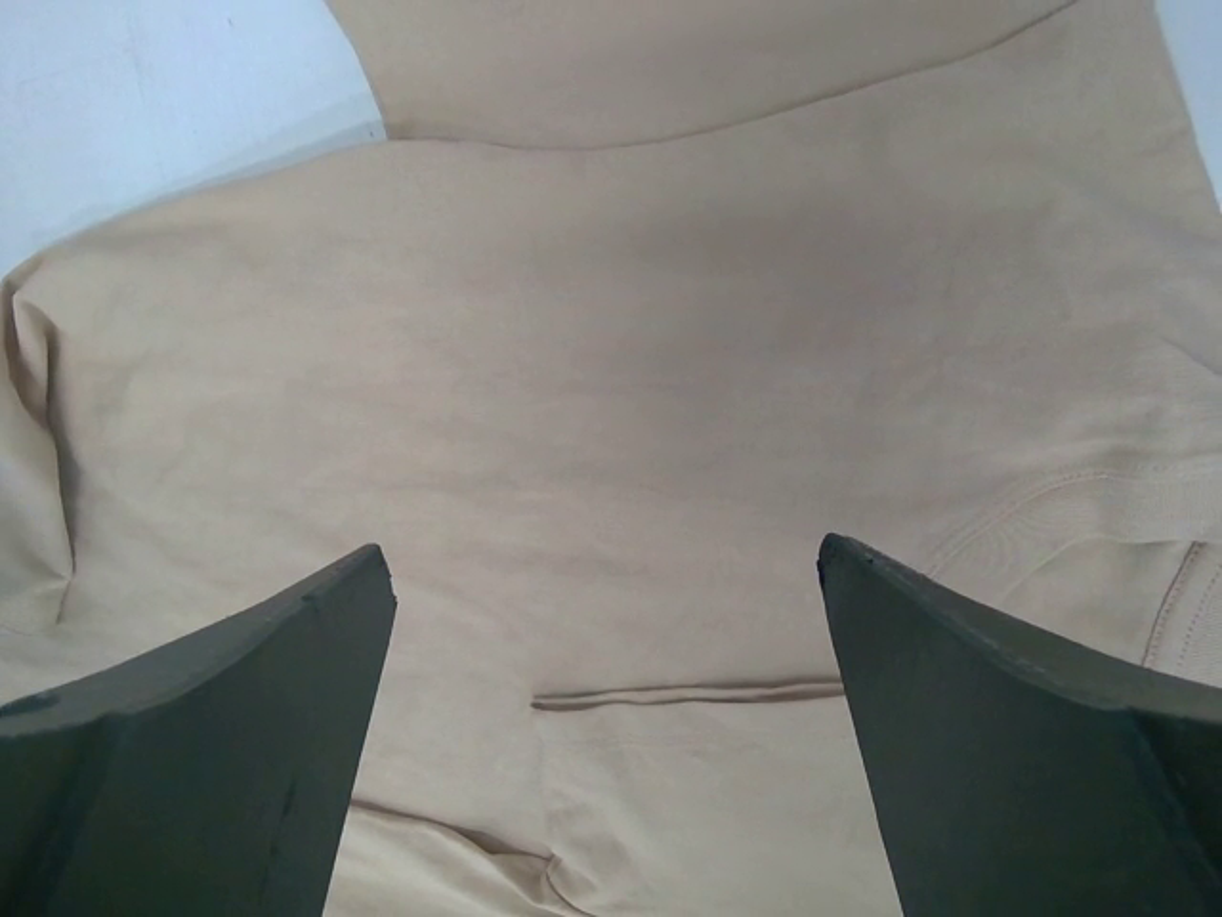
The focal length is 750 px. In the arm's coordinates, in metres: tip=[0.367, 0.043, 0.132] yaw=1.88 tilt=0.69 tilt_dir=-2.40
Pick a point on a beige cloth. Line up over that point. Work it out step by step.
Beige cloth: pixel (902, 314)
Where the gripper would land: (727, 428)
Offset right in the picture ≈ 0.054 m
Offset up in the picture ≈ 0.041 m
Picture right, in the arm's axes = (cos(yaw), sin(yaw)) = (cos(1.88), sin(1.88)) = (-0.304, 0.953)
Picture up, in the arm's axes = (-sin(yaw), cos(yaw)) = (-0.953, -0.304)
Move = offset right * picture right + offset up * picture up = 0.054 * (-0.304, 0.953) + 0.041 * (-0.953, -0.304) = (-0.055, 0.039) m
New position = tip + move = (0.367, 0.043) + (-0.055, 0.039) = (0.312, 0.082) m
Length of the move = sqrt((-0.055)^2 + 0.039^2) = 0.067 m
Already lined up (within 0.02 m)? 0.067 >= 0.02, so no
